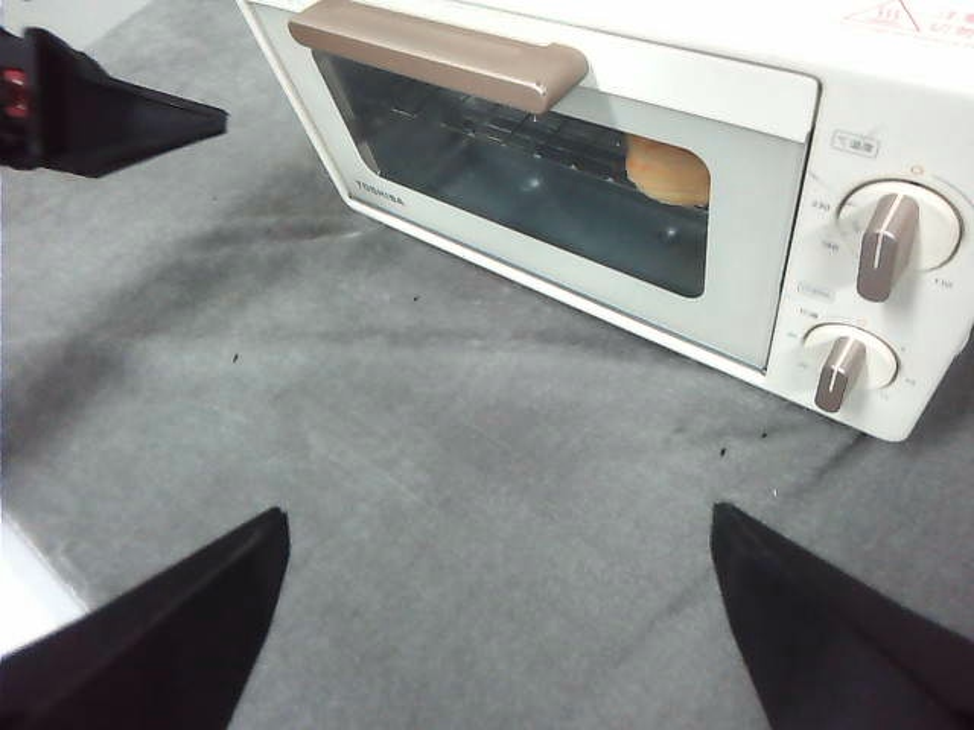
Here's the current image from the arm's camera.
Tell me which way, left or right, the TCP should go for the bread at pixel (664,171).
Right.
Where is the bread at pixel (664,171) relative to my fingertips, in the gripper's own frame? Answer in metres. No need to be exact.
0.07 metres to the right, 0.04 metres up, 0.21 metres forward.
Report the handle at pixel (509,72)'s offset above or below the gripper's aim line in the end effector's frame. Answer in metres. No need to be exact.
0.08 metres up.
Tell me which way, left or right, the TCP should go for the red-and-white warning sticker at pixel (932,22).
Right.
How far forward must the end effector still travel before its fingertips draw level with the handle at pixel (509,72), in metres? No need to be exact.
0.16 metres.
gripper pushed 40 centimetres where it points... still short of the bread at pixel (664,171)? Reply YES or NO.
NO.
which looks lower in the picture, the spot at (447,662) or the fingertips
The spot at (447,662).
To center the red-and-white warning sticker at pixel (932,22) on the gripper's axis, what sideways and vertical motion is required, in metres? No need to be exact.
0.12 metres to the right, 0.09 metres up.
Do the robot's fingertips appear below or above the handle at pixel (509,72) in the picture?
Below.
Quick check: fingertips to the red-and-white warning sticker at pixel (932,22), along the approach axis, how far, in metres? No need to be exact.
0.11 metres.
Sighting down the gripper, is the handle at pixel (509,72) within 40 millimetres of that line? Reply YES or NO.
NO.
